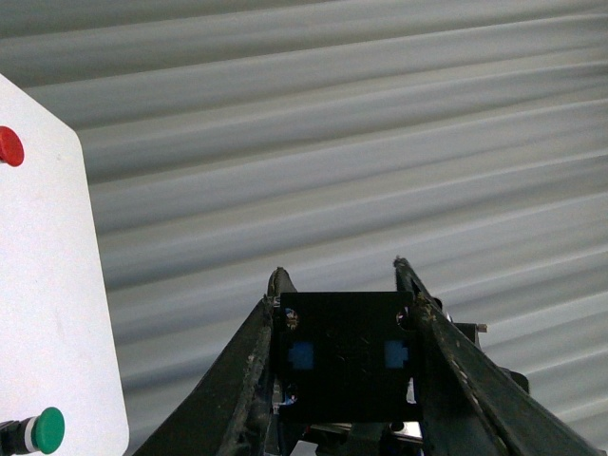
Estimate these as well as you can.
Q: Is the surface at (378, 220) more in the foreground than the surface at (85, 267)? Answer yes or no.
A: No
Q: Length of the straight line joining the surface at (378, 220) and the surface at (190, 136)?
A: Measured point to point, the surface at (378, 220) and the surface at (190, 136) are 54.6 cm apart.
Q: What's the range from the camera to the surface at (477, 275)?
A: From where the picture was taken, the surface at (477, 275) is about 107.1 cm away.
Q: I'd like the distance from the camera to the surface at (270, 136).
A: The depth at the surface at (270, 136) is 101.0 cm.
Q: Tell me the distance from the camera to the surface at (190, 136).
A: From where the picture was taken, the surface at (190, 136) is about 97.6 cm away.
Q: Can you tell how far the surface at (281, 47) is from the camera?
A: The surface at (281, 47) has a depth from the camera of 102.7 cm.
